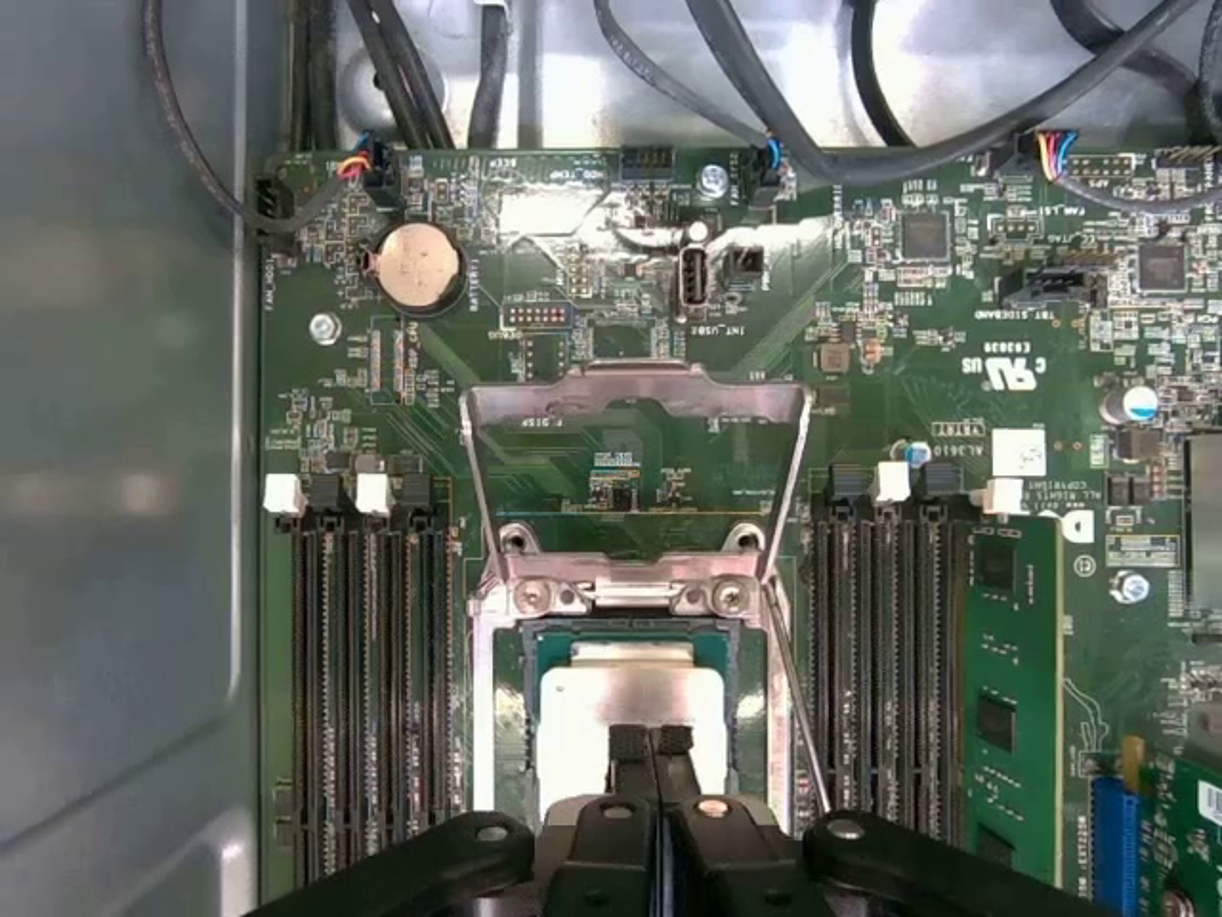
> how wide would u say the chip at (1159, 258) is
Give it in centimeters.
1.1 cm
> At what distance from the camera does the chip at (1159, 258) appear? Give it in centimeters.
18.2 cm
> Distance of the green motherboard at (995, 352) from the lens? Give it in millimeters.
183 mm
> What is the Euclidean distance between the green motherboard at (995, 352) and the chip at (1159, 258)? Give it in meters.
0.046 m
